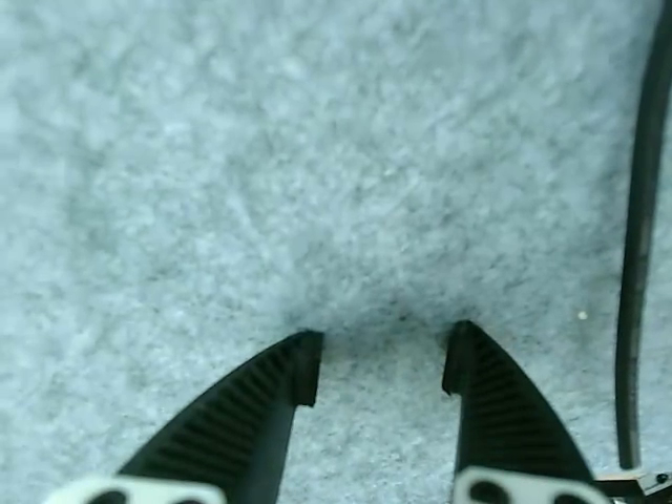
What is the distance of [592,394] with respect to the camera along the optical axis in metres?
0.14

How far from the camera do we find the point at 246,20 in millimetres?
66

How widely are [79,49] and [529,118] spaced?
0.232ft

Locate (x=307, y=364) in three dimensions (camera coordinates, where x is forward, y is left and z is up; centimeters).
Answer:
(10.3, 0.9, -2.4)

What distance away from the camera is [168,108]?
0.240 ft

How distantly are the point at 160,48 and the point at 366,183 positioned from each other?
1.54 inches

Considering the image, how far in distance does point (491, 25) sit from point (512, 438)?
0.226 ft

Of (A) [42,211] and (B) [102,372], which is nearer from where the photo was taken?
(A) [42,211]

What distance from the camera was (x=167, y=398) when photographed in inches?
4.81

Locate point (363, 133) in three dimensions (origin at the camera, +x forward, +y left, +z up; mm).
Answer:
(80, -3, 20)

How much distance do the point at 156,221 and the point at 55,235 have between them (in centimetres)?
1.8

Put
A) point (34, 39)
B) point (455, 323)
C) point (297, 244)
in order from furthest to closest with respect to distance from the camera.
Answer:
1. point (455, 323)
2. point (297, 244)
3. point (34, 39)

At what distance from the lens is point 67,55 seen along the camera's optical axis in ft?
0.22

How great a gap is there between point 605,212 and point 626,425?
0.173 ft

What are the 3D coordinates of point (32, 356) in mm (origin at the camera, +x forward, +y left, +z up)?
(106, 70, -23)

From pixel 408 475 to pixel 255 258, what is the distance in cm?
11.5

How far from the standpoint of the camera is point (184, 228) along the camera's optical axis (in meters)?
0.09

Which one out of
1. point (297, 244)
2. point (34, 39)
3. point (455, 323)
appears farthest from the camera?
point (455, 323)

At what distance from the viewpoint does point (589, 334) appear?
12.5 centimetres

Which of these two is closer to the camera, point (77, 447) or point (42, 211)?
point (42, 211)

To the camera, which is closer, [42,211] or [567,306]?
[42,211]

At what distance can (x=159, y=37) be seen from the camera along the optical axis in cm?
6.6

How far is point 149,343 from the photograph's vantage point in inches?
4.24
